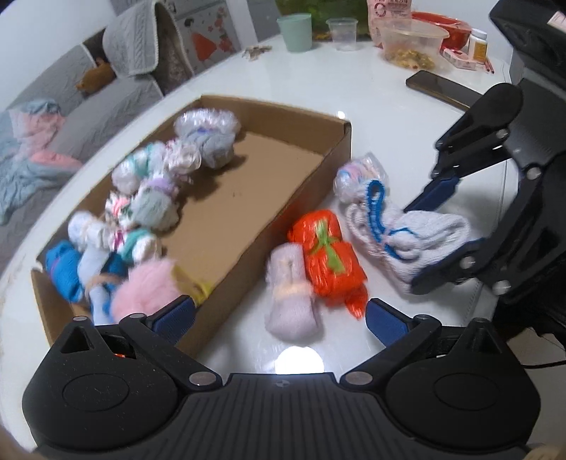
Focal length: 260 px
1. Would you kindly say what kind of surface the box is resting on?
It is resting on a white tabletop.
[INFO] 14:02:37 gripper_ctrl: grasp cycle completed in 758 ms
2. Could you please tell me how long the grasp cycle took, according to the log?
758 ms
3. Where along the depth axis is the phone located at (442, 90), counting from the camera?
11.0 inches
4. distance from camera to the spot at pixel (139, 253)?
7.5 inches
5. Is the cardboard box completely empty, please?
No, it has several items in it.
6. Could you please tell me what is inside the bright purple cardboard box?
The box is brown; it holds wrapped soft items.
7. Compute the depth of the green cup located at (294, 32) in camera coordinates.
15.8 inches
